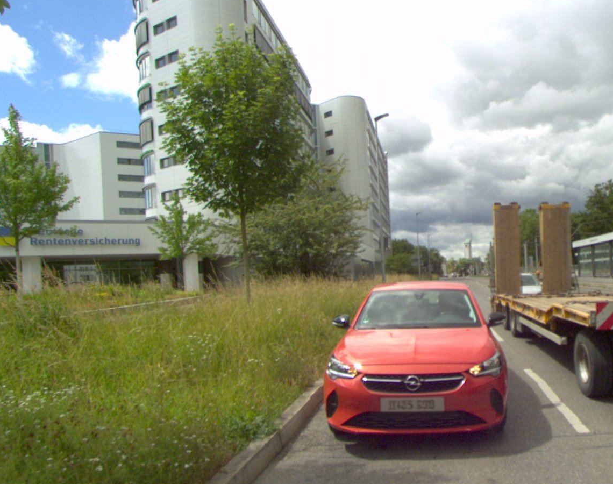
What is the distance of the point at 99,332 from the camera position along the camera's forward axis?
25.1ft

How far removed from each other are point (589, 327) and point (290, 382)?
11.7 feet

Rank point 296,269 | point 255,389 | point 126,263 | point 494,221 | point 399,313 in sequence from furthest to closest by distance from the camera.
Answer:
point 126,263, point 296,269, point 494,221, point 399,313, point 255,389

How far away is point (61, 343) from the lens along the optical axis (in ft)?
22.3

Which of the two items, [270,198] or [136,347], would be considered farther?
[270,198]

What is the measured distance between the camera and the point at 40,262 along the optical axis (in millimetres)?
40248

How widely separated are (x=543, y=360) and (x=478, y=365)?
4970 mm

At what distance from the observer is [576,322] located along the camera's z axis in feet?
17.1

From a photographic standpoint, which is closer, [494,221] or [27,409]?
[27,409]

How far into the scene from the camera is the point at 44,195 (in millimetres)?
19210

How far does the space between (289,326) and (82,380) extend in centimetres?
279

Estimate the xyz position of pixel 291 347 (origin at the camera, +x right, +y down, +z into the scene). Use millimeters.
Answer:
(-134, 1694, 8140)

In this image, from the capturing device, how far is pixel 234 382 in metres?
6.27

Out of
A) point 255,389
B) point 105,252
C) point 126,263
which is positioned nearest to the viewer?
point 255,389

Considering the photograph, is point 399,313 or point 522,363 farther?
point 522,363

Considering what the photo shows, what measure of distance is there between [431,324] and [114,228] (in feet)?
123

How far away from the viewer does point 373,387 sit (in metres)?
3.99

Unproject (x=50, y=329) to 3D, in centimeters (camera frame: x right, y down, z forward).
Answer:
(-322, 121, 772)

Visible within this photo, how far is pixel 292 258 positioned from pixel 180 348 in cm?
1288

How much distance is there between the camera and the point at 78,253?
39825 millimetres

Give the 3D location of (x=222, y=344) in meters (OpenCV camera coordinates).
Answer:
(-1.04, 1.45, 7.33)

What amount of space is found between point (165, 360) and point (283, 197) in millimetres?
6293

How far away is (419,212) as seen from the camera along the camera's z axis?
181 ft
